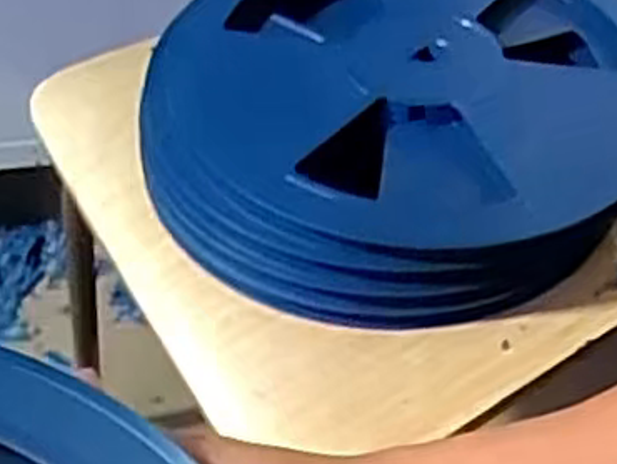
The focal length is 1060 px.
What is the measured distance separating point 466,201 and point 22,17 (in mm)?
560

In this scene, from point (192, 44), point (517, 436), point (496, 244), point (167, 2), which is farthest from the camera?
point (167, 2)

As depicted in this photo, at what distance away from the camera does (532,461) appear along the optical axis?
368 mm

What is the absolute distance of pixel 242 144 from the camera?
0.611m

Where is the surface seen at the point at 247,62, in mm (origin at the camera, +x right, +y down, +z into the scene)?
(-38, -107, 666)

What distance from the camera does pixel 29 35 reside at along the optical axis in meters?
1.003

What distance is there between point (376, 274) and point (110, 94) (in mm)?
265

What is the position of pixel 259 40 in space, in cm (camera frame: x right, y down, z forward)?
(-3.2, -12.5, 68.7)

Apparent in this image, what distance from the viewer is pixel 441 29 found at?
67.2cm

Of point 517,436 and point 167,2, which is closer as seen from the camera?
point 517,436

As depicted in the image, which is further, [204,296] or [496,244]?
[204,296]

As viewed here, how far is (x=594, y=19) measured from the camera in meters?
0.696

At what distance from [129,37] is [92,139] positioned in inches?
13.08

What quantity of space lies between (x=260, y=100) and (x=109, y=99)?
0.154 metres

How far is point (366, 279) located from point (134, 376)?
520mm

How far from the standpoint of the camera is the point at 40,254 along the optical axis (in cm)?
117.5

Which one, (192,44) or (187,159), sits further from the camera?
(192,44)

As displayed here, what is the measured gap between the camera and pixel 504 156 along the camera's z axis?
612 mm

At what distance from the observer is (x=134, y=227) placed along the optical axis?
26.24 inches

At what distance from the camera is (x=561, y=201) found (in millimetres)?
577

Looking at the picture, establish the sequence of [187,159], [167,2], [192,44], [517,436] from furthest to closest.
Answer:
[167,2], [192,44], [187,159], [517,436]

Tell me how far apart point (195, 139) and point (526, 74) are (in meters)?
0.211

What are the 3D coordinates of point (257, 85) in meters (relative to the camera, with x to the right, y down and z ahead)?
(-0.031, -0.089, 0.643)
